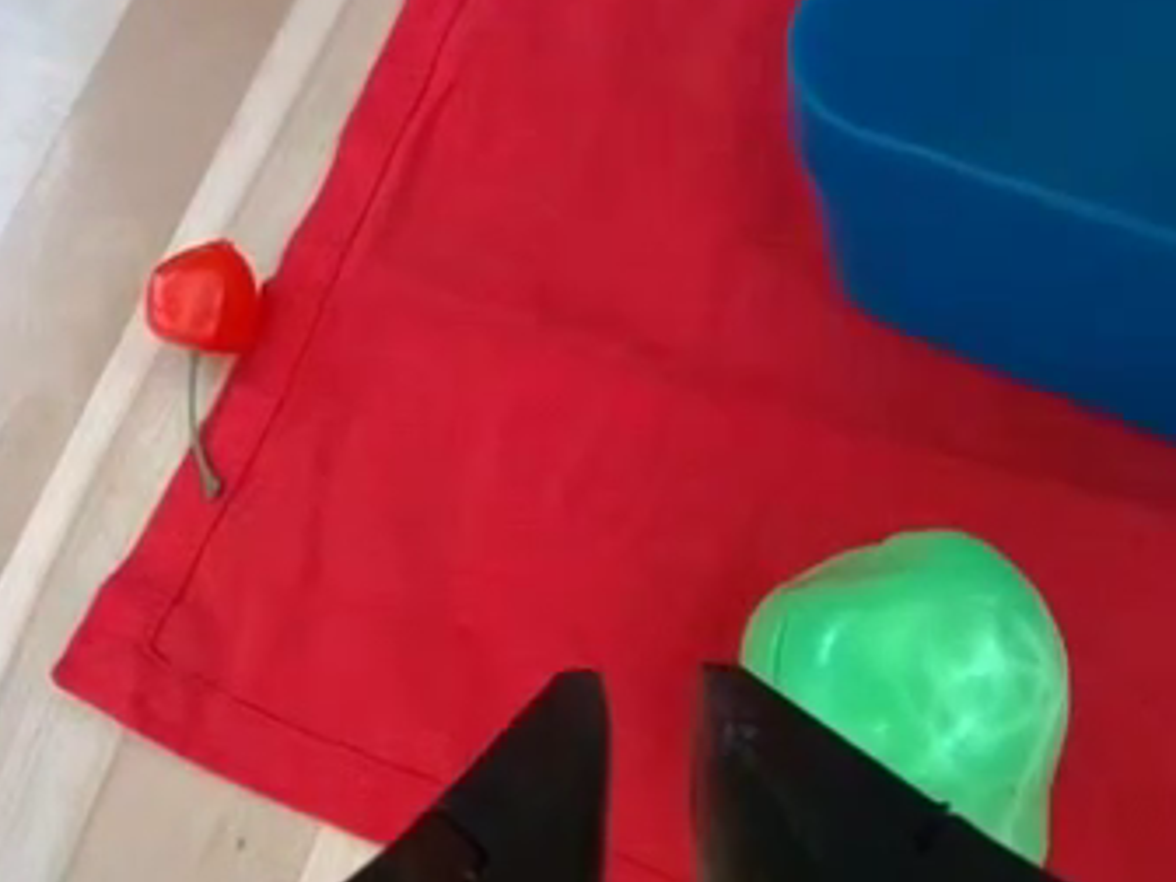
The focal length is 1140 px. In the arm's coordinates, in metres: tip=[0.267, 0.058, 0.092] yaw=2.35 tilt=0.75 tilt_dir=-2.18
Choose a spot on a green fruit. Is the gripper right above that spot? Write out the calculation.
Green fruit: pixel (901, 638)
Spot straight below the gripper: (674, 844)
Error right in the image ~ 0.036 m
Error up in the image ~ 0.024 m
Image right, in the arm's axes = (cos(yaw), sin(yaw)) = (cos(2.35), sin(2.35)) = (-0.703, 0.711)
Image up, in the arm's axes = (-sin(yaw), cos(yaw)) = (-0.711, -0.703)
Move = error right * image right + error up * image up = 0.036 * (-0.703, 0.711) + 0.024 * (-0.711, -0.703) = (-0.042, 0.009) m
Goal = tip + move = (0.267, 0.058) + (-0.042, 0.009) = (0.225, 0.067) m
Distance to move = sqrt((-0.042)**2 + 0.009**2) = 0.043 m
Lined up (within 0.02 m)? 0.043 >= 0.02, so no
